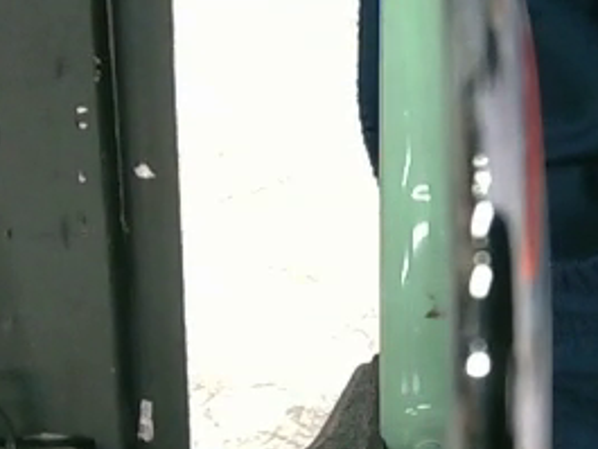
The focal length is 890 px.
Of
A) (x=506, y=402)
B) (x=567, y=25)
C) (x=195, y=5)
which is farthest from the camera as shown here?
(x=195, y=5)

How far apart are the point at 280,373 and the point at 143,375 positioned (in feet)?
0.187

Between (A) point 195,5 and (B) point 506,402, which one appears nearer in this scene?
(B) point 506,402

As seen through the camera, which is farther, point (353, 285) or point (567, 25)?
point (353, 285)

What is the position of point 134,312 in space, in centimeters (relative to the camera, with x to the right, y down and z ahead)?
(-6.5, 3.6, 37.1)

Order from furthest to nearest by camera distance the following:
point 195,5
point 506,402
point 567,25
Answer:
point 195,5
point 567,25
point 506,402

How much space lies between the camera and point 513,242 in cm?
7.2

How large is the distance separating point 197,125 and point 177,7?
0.044 meters

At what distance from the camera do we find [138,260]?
1.200ft

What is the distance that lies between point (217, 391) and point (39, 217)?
9.7cm

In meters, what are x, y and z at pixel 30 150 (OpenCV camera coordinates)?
(-0.100, -0.028, 0.355)

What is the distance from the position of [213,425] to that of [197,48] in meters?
0.151

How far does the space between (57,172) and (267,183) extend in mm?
79

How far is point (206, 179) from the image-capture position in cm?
35.5

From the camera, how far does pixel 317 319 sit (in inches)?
14.18

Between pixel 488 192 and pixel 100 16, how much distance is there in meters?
0.298

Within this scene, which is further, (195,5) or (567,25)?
(195,5)

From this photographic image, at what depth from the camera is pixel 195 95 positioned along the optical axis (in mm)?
350

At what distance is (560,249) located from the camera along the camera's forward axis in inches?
12.69

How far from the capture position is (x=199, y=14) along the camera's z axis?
0.345m

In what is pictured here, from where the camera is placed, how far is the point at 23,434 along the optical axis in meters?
0.374

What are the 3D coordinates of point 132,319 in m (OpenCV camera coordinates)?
(-0.066, 0.039, 0.371)

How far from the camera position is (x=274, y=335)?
36.3 centimetres
